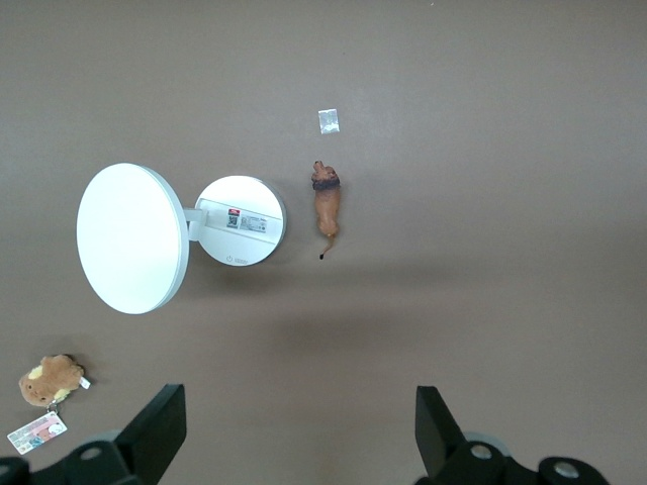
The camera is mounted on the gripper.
1. distance from camera to point (398, 37)?
49.7 cm
2. depth from camera for point (344, 457)
58.4 cm
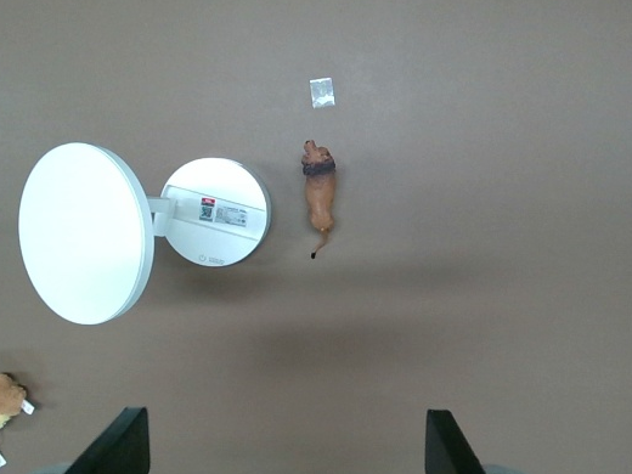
3. distance from camera to point (91, 23)?
51.4 cm
4. depth from camera for point (55, 13)
51.4 cm
